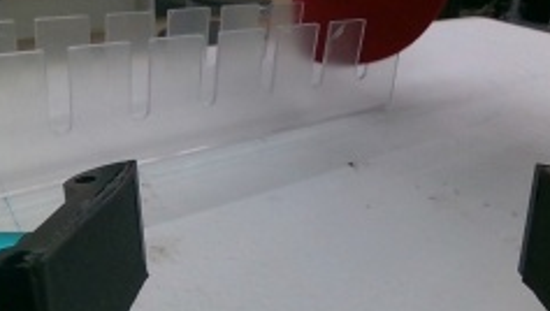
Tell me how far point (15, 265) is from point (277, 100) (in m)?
0.253

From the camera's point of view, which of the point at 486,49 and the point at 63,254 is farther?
the point at 486,49

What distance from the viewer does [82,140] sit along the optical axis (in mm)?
247

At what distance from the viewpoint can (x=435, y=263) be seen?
0.699 ft

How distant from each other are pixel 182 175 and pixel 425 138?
162 millimetres

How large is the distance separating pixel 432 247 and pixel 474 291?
0.029 metres

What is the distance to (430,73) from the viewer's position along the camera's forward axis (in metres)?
0.461

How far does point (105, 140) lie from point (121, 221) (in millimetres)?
176

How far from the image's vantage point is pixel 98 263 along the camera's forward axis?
0.264 feet

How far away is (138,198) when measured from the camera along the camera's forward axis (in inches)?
3.89

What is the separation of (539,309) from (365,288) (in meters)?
0.067

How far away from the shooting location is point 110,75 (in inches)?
9.55

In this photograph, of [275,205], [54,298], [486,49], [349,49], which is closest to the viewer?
[54,298]

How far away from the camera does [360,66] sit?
0.339 meters

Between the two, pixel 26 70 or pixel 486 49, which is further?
pixel 486 49

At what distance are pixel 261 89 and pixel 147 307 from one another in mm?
155

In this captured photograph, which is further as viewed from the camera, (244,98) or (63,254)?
(244,98)

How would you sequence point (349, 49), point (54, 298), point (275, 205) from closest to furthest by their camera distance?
1. point (54, 298)
2. point (275, 205)
3. point (349, 49)

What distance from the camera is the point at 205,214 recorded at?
0.236 meters

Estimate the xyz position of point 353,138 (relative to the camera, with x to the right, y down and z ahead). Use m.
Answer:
(0.050, -0.011, 0.322)

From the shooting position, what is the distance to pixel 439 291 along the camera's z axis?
19.7 cm

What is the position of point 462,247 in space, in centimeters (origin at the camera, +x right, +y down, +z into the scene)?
(8.5, 4.1, 22.4)

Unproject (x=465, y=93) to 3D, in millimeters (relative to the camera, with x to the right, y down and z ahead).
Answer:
(157, -51, 414)
